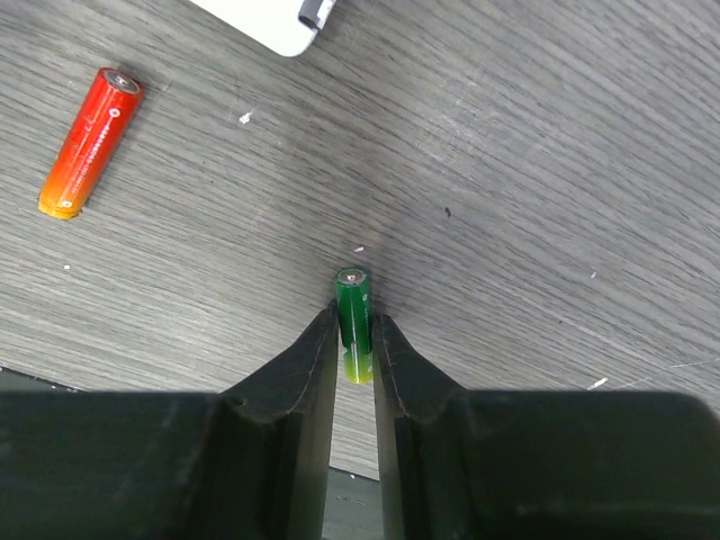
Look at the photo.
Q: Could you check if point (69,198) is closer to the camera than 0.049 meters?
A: Nope.
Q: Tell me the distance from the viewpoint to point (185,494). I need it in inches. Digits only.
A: 1.4
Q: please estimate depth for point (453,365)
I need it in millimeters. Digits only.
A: 163
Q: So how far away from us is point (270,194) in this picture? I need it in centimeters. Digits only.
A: 12.5
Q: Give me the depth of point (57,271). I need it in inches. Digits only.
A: 5.5
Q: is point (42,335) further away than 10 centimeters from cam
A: Yep.
